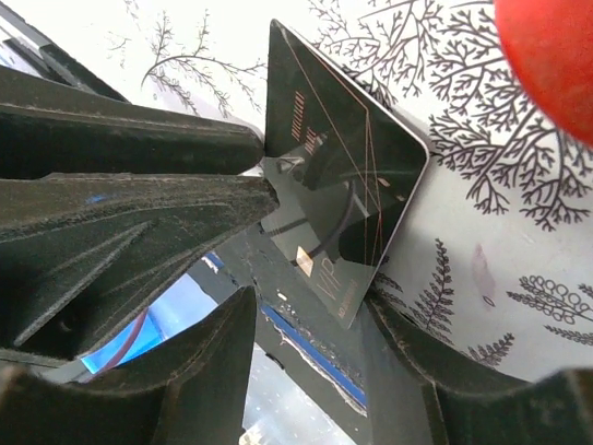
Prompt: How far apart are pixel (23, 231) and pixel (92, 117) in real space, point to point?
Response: approx. 0.037 m

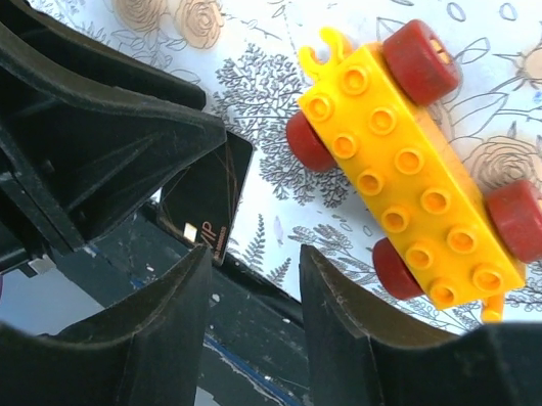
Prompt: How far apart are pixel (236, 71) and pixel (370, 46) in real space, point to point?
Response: approx. 0.075 m

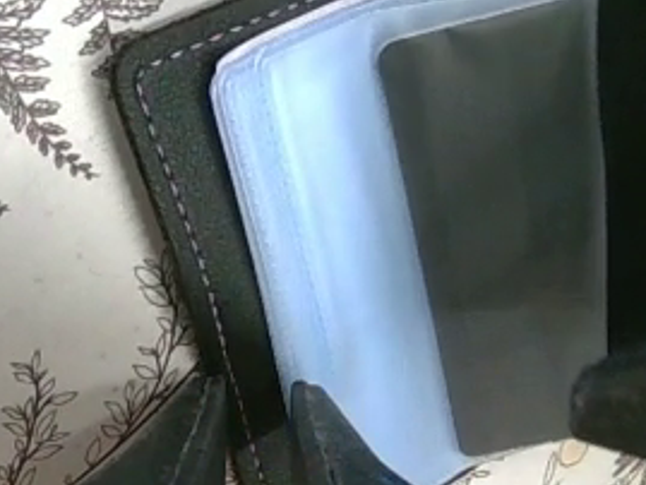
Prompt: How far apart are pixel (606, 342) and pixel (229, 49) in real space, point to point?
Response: approx. 0.081 m

